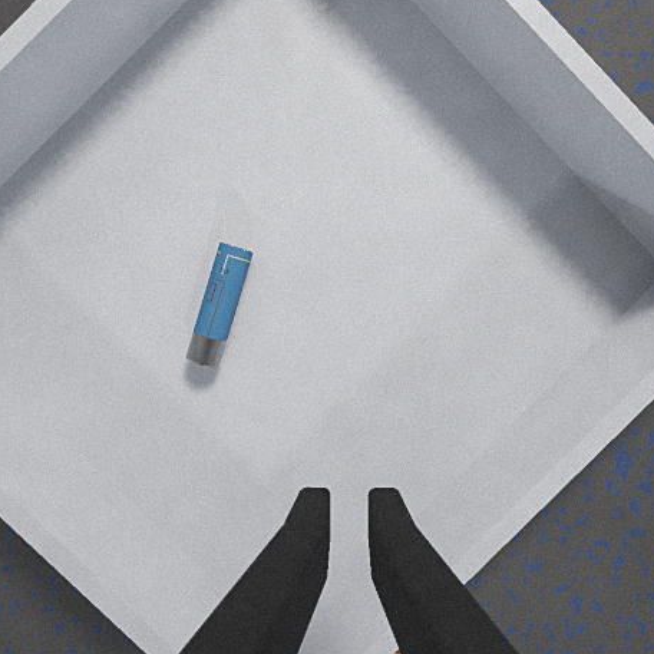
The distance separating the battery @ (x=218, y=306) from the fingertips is 4 inches.
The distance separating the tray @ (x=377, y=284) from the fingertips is 4 inches.
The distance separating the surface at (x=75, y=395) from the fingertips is 6 inches.
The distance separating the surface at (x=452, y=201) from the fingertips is 5 inches.
